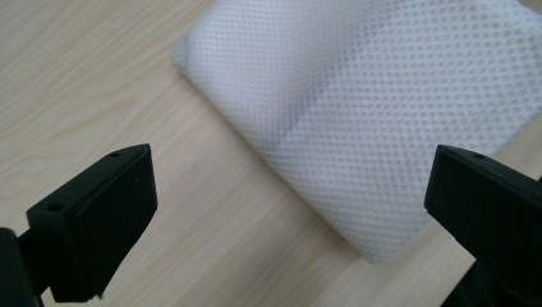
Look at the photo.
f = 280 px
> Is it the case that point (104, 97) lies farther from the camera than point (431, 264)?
Yes.
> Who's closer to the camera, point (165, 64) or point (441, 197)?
In the depth comparison of point (165, 64) and point (441, 197), the closer one is point (441, 197).
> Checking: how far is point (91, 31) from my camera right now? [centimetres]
The depth of point (91, 31) is 23.3 cm.
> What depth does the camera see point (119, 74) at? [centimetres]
The distance from the camera to point (119, 74) is 21.8 cm.
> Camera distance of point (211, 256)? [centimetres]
Along the camera's viewing axis, point (211, 256) is 17.4 cm out.
